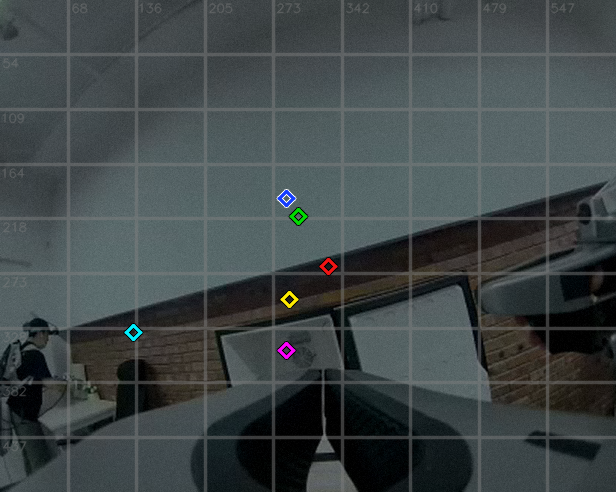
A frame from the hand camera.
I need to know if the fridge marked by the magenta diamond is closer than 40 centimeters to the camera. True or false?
false
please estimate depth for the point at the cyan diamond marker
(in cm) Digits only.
132.3
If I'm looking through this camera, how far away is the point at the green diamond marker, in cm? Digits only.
99.7
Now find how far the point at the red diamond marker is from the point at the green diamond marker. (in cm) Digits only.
27.2
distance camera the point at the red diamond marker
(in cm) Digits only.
106.0
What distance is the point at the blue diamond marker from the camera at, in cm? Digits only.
102.7
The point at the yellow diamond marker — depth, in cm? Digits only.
107.9
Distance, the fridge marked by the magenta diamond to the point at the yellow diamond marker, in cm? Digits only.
29.8
